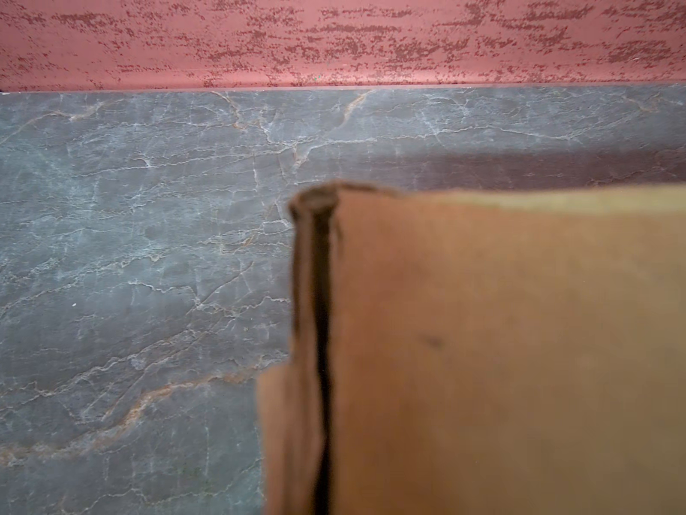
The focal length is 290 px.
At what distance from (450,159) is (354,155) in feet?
0.262

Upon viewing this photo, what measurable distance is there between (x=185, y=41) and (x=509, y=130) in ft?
1.045

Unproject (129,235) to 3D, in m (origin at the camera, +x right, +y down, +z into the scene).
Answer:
(-0.169, -0.016, 0.222)

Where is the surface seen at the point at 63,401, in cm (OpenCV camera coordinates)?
(-17.4, 8.4, 17.4)

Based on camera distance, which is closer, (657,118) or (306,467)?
(306,467)

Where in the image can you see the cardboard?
(526, 334)

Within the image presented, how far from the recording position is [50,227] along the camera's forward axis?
22.9 centimetres

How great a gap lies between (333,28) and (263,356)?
10.83 inches

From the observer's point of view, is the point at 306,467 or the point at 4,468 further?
the point at 4,468

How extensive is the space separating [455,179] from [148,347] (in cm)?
25.0

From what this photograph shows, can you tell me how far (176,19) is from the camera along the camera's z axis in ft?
0.872

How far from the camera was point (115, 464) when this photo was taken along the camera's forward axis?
6.27 inches

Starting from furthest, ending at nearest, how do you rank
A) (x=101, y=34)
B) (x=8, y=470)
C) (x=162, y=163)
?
(x=101, y=34)
(x=162, y=163)
(x=8, y=470)

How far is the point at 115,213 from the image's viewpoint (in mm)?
232

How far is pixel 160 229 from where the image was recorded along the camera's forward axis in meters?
0.224

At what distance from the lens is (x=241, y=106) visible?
0.280 meters

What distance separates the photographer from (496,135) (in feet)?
0.824

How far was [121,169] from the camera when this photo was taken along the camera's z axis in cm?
25.2
